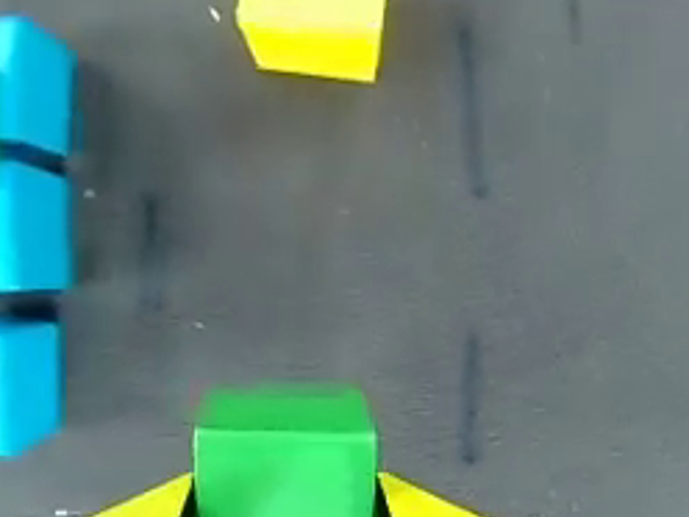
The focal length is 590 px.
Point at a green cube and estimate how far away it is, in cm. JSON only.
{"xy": [284, 454], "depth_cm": 9.1}
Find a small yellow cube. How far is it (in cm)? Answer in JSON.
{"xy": [309, 12], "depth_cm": 11.7}
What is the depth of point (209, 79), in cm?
14.8
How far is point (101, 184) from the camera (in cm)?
15.1
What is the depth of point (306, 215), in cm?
14.8
